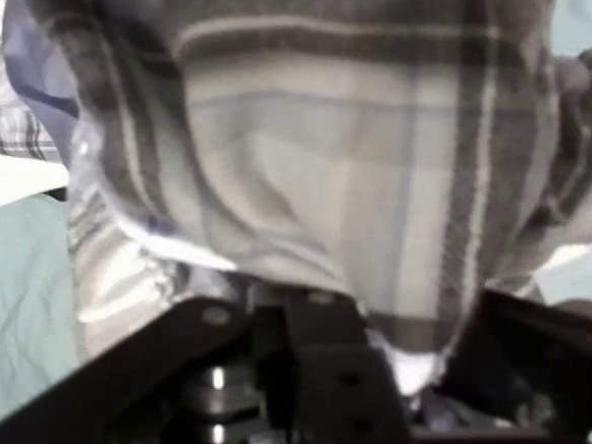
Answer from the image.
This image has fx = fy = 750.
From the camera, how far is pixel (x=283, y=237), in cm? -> 12.6 cm or so.
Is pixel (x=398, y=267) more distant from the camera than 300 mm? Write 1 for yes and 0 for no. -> 0
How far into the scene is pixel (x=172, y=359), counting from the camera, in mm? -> Close to 108 mm.
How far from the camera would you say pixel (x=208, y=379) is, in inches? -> Roughly 4.4 in.
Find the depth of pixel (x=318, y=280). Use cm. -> 12.8 cm from the camera.
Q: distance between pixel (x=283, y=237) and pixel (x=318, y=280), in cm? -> About 0.9 cm.
